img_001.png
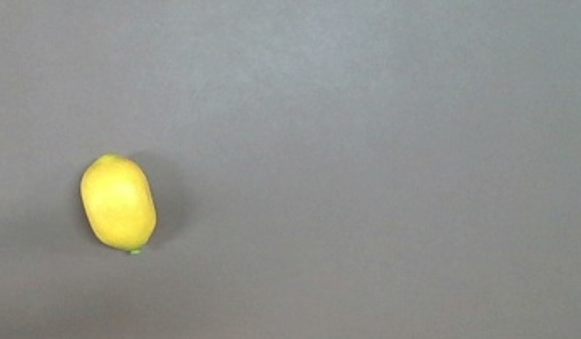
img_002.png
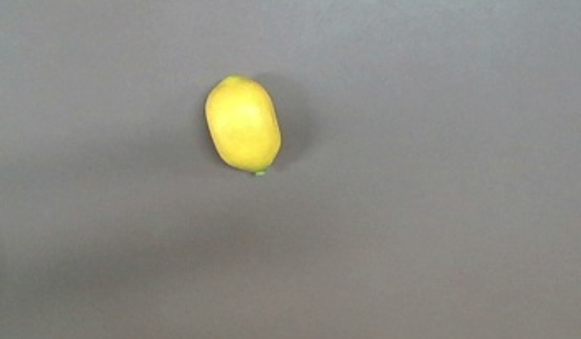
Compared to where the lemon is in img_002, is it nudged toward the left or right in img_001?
left
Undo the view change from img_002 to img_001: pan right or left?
left
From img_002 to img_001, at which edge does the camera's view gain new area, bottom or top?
top
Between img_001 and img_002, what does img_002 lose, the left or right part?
right
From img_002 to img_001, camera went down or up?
up
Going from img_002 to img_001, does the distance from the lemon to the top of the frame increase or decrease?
increase
